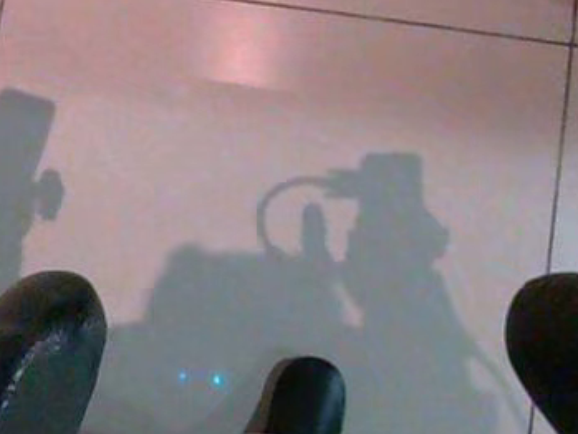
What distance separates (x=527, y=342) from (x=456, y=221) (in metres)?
0.55

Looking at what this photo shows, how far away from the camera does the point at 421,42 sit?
0.66 meters

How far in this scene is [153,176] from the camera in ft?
2.08

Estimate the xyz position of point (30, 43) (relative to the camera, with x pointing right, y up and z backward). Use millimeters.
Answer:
(-251, 168, -648)

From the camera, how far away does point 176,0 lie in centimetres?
65.6

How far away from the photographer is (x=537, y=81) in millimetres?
663

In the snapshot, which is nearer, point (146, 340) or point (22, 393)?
point (22, 393)

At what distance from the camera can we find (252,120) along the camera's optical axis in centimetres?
64.3

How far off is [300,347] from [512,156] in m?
0.27

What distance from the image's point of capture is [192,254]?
624 millimetres

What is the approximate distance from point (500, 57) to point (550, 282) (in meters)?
0.61

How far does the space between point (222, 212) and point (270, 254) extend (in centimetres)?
6.0

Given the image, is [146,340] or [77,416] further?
[146,340]

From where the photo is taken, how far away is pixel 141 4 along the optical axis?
2.149 ft

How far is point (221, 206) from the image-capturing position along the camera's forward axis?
2.072 feet

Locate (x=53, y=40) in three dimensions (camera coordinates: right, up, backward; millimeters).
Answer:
(-228, 171, -649)

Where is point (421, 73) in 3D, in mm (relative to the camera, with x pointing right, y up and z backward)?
(126, 136, -655)

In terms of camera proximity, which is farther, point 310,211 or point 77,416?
point 310,211

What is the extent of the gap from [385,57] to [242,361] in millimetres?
319

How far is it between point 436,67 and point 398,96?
0.05 metres

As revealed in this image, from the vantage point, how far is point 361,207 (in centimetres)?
63.5
